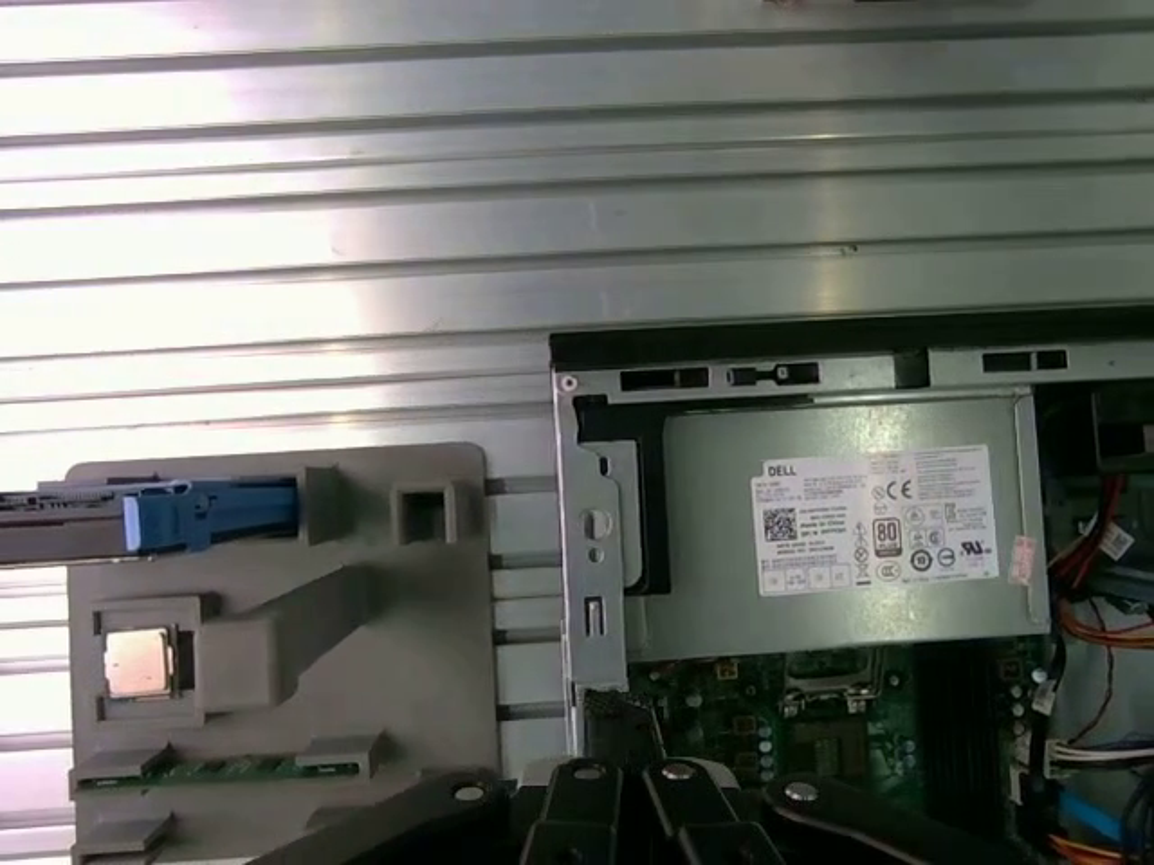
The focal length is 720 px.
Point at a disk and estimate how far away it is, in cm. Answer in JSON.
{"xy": [208, 514], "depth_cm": 25.1}
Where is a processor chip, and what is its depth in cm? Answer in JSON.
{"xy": [143, 662], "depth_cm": 35.1}
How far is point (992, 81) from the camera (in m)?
0.39
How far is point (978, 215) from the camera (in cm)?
38.9
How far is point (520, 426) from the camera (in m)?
0.38
